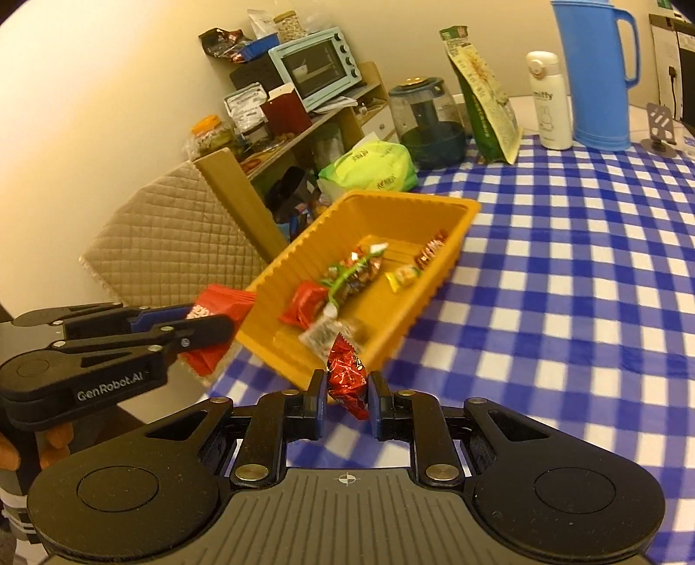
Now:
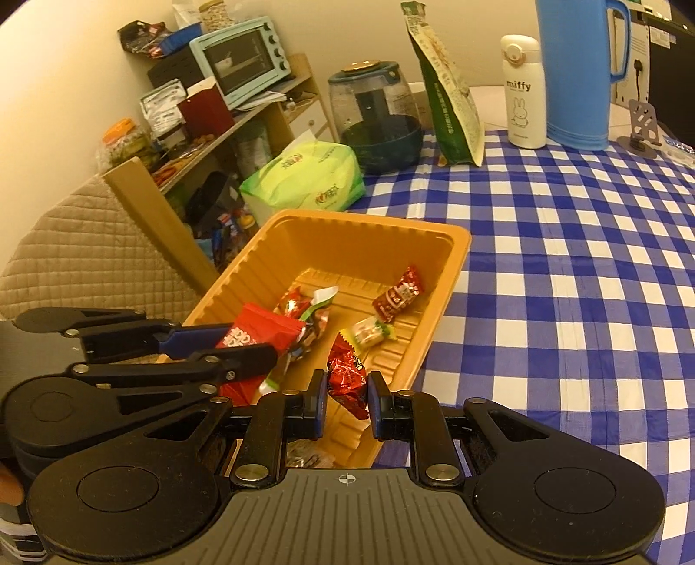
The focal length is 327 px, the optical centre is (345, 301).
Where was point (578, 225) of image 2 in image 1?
[583, 208]
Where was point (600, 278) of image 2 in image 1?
[594, 247]
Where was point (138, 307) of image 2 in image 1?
[219, 277]
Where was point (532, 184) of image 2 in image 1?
[551, 177]
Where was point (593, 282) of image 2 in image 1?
[587, 249]
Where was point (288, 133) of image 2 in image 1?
[360, 134]
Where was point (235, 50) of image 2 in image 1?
[310, 58]
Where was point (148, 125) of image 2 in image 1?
[232, 122]
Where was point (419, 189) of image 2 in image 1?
[459, 180]
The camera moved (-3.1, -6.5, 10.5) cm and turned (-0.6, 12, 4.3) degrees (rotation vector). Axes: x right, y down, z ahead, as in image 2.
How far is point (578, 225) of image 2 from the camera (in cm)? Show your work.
In image 1: (583, 208)
Lens distortion: too large to triangulate
Depth by eye ~ 29.5 cm
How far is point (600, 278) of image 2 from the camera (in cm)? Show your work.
In image 1: (594, 247)
Lens distortion: too large to triangulate
Depth by eye ~ 24.7 cm
